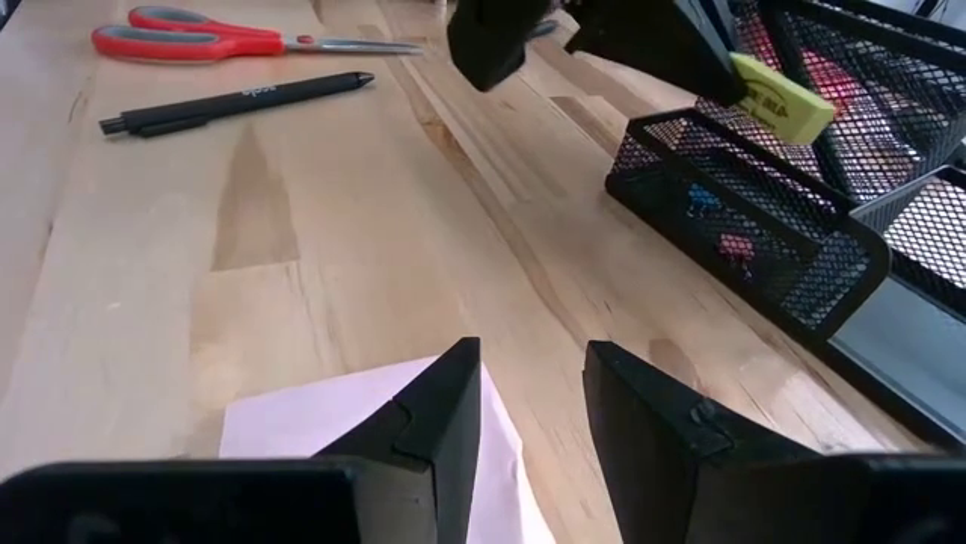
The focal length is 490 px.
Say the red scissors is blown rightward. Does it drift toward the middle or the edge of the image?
The middle.

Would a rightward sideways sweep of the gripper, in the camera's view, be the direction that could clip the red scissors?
No.

